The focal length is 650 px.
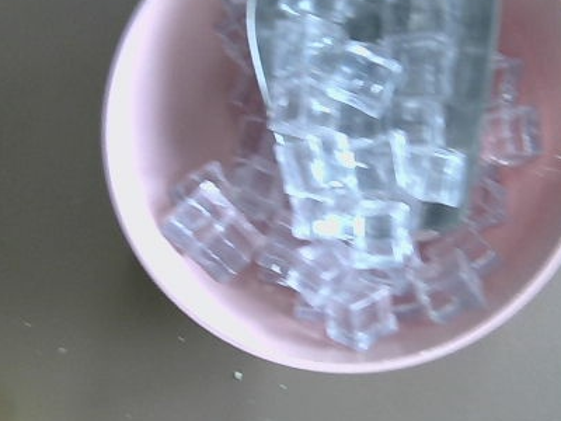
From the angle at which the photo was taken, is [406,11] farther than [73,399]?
No

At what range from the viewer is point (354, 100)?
261 mm

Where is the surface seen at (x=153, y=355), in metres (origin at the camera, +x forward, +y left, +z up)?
(0.361, 0.070, -0.080)

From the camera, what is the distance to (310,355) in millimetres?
271

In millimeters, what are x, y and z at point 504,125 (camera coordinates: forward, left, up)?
(282, -99, 37)

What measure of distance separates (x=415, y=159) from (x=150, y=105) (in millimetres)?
123

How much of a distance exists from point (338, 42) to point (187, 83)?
0.084 m

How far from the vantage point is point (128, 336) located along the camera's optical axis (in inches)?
14.26

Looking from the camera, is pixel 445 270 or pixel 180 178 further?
pixel 180 178

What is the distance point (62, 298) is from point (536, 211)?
254 mm

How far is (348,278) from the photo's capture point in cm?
29.2

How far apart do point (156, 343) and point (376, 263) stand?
0.151 metres

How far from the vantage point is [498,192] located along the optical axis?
286 mm

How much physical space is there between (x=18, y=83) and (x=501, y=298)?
28.3 centimetres

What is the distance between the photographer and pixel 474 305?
0.270 metres

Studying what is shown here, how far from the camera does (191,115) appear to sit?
318 millimetres

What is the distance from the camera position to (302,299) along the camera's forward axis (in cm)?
29.6

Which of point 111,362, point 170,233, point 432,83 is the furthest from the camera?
point 111,362

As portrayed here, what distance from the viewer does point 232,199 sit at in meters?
0.303

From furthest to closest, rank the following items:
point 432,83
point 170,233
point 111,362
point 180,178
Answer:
point 111,362 → point 180,178 → point 170,233 → point 432,83

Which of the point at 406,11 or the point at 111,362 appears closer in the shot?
the point at 406,11

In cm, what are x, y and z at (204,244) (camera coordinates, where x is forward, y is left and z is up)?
(28.7, 3.4, -1.5)

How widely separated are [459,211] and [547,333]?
12.6 cm
